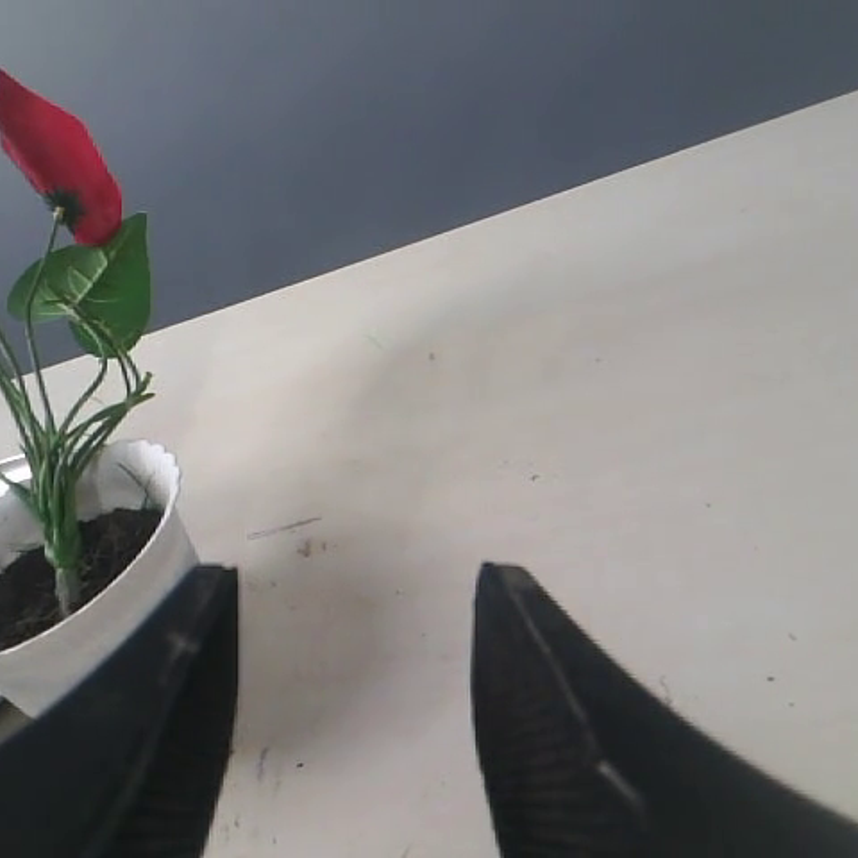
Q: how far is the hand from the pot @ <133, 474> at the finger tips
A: The fingertips are 11.8 inches from the pot @ <133, 474>.
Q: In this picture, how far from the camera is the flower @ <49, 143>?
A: I'd say 19.2 inches.
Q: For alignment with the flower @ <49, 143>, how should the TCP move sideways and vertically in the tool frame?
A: Shift 6.6 inches left and 1.2 inches up.
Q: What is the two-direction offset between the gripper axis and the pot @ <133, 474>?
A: In the gripper frame, pointing the fingers straight at the pot @ <133, 474> calls for a shift of 4.0 inches left and 4.1 inches down.
